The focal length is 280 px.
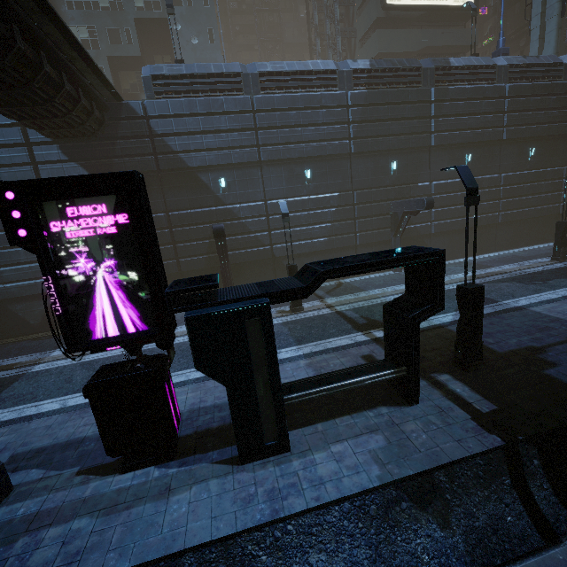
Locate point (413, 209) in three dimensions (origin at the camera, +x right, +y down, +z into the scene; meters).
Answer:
(8.03, -4.57, 17.53)

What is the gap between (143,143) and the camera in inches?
623

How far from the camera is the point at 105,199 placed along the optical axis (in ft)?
16.9

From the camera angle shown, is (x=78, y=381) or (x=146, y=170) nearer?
(x=78, y=381)

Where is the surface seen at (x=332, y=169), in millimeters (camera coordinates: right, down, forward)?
(3230, -7479, 18625)

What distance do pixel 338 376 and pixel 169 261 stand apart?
13.7m

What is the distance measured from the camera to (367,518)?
16.4 ft

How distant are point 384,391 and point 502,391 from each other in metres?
2.86

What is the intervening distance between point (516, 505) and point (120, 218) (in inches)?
357

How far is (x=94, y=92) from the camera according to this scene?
13.3 m

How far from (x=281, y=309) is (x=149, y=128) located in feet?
41.7

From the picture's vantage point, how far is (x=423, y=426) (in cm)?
636

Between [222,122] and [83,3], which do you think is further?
[83,3]

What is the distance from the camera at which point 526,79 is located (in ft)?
68.3

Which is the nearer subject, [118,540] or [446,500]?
[118,540]

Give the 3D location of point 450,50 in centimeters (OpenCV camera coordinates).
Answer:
(1841, -2563, 3125)

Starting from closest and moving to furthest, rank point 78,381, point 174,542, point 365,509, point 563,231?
point 174,542
point 365,509
point 78,381
point 563,231

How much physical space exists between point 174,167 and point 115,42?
20.5 meters

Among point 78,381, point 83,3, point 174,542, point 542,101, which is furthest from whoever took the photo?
point 83,3

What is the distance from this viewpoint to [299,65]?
17469 mm

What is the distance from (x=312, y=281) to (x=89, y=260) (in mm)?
4272

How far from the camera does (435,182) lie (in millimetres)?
20203

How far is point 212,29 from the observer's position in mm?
27547
